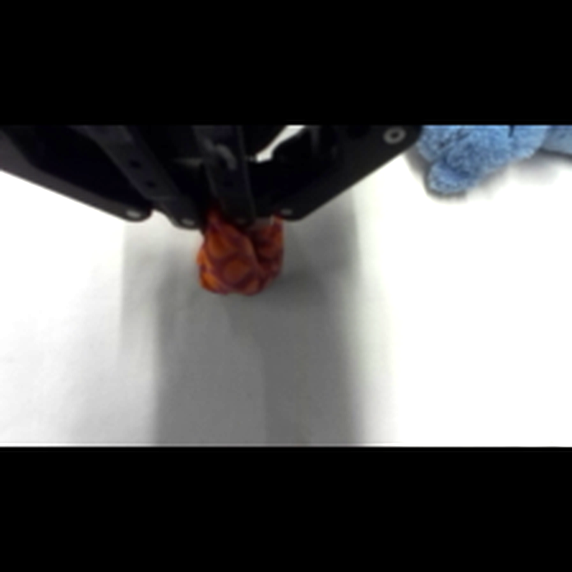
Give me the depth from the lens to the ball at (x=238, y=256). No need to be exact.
128 millimetres.

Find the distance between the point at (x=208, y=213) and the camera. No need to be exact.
121 millimetres.

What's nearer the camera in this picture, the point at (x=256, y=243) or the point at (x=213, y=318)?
The point at (x=256, y=243).

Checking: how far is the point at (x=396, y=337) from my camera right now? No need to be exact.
166 millimetres.

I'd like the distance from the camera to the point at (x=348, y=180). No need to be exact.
96 millimetres.

